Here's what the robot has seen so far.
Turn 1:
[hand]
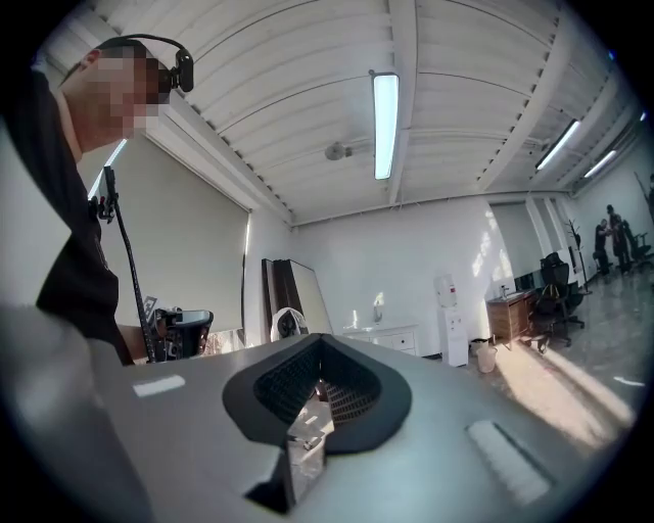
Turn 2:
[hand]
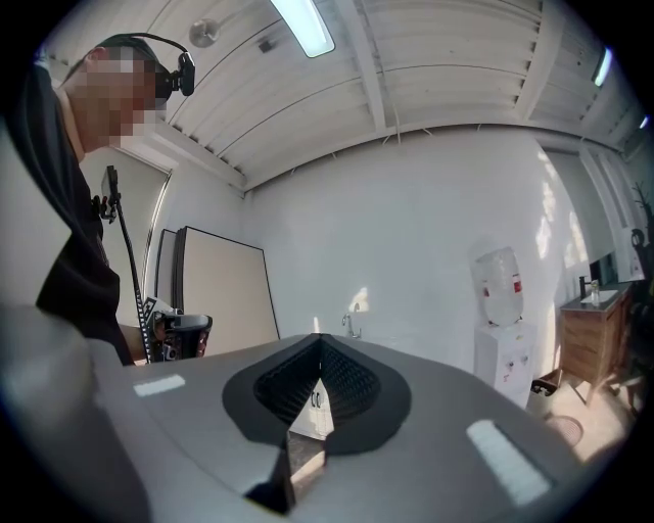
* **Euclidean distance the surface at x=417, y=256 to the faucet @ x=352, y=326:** 0.81 m
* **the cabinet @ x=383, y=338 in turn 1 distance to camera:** 1.88 m
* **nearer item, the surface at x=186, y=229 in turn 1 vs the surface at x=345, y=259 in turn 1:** The surface at x=186, y=229 in turn 1
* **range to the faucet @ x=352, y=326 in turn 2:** 1.26 m
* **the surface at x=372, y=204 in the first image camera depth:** 2.71 m
